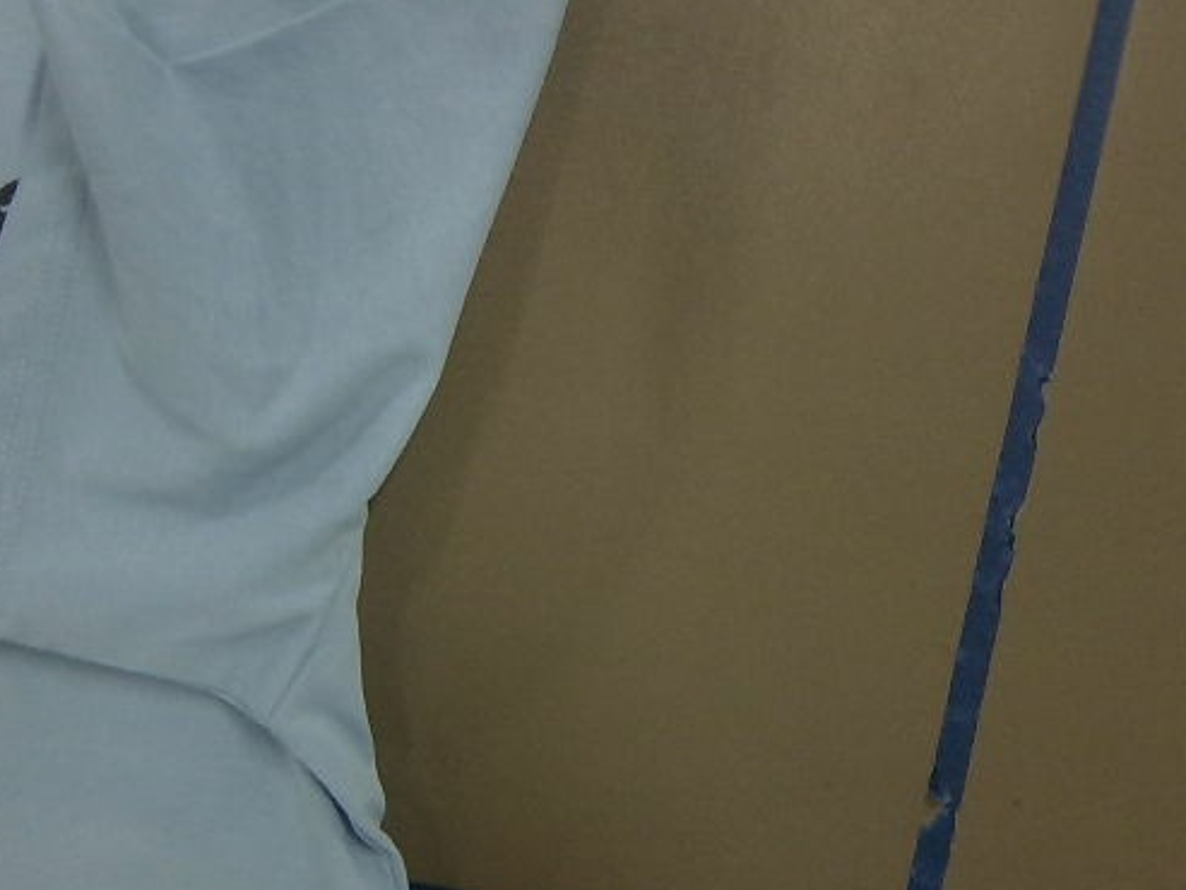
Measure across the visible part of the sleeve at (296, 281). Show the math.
Real size ≈ 12.2 cm
Endpoints: (14, 203), (452, 325)
Apparent size = √((452 - 14)² + (325 - 203)²) = 455 px
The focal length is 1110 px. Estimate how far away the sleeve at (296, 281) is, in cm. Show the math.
Depth = focal length · real size / apparent size = 1110 · 12.2 / 455 = 29.8 cm
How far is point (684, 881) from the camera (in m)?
0.310
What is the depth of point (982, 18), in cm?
31.2
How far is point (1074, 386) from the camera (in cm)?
31.4
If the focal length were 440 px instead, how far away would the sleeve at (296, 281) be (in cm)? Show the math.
Depth = focal length · real size / apparent size = 440 · 12.2 / 455 = 11.8 cm
